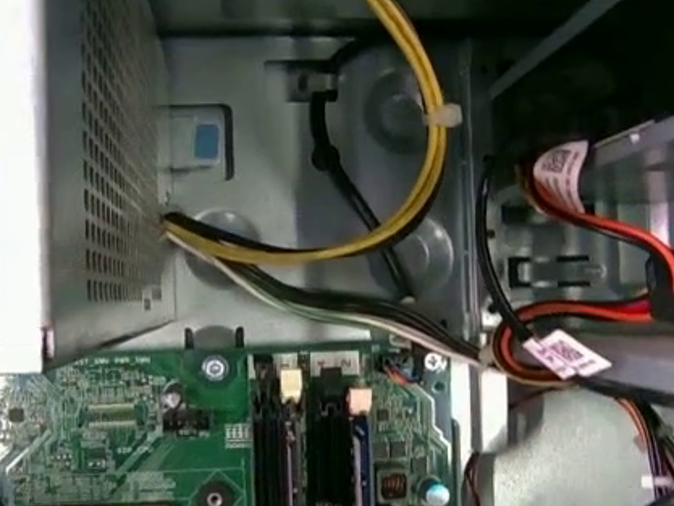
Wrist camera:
Which is nearest the camera out of point column 624, row 110 and point column 469, row 484? Answer: point column 624, row 110
Which is nearest the camera out of point column 584, row 390 and point column 631, row 138? Answer: point column 631, row 138
Which is nearest the camera out of point column 584, row 445 and point column 146, row 379? Answer: point column 146, row 379
How far apart, point to point, are point column 469, row 484 and point column 631, row 138? Measure in cm. Digits only. Answer: 13.0
